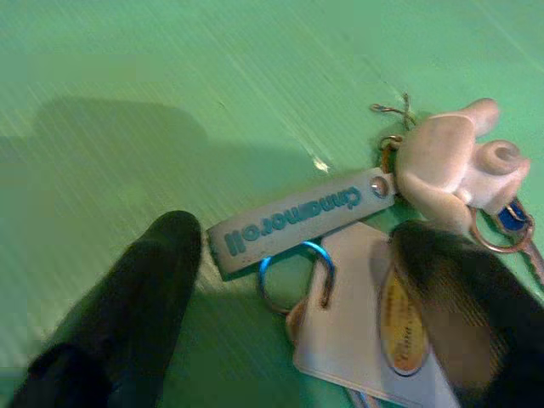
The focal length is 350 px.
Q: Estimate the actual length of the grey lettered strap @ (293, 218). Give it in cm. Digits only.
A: 6.5
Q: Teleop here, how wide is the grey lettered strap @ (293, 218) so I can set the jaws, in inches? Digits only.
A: 0.6
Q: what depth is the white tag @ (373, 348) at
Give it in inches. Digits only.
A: 3.8
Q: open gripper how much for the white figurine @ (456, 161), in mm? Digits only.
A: 33
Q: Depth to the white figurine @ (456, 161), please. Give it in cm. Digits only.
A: 10.9
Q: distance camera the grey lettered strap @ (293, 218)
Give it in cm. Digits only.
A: 10.4
